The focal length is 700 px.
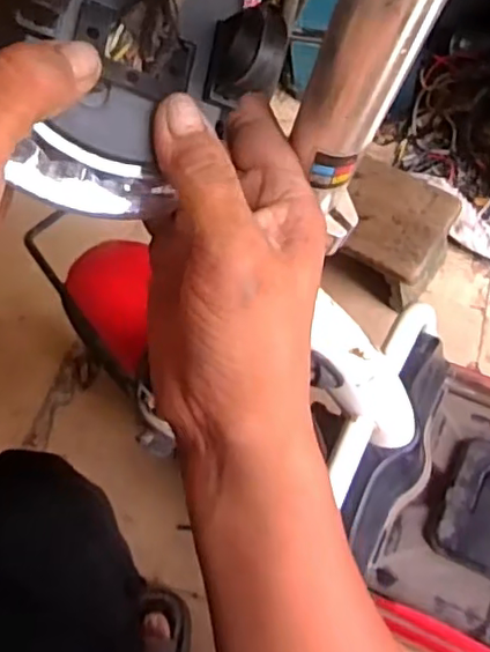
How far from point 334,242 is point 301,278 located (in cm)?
8.2

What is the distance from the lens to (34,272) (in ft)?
3.828

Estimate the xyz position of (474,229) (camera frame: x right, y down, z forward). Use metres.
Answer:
(0.365, -0.153, 1.077)

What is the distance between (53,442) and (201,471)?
0.807m

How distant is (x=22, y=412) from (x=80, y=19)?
0.888 m

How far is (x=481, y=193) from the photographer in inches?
44.42

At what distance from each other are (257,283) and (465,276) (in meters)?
0.910

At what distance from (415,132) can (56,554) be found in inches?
38.69

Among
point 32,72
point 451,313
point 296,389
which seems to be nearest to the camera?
point 32,72

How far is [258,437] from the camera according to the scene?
27.5 cm

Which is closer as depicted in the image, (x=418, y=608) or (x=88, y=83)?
(x=88, y=83)

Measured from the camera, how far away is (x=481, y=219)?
1.084 m

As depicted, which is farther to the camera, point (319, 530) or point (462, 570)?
point (462, 570)

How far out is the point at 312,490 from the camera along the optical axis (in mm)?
294

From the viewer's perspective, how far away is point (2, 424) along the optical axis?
1063mm

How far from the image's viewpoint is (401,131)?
1227 mm

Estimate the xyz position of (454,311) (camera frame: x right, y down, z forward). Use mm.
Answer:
(328, -23, 1074)

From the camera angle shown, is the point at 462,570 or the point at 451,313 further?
the point at 451,313

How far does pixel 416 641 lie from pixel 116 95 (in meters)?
0.567

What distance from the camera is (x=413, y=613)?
63.7cm

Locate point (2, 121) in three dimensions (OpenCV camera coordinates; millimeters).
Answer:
(-76, -64, 222)

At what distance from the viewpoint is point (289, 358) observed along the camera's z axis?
0.270 metres

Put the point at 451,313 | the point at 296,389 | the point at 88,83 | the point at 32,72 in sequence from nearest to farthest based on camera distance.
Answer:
the point at 32,72, the point at 88,83, the point at 296,389, the point at 451,313
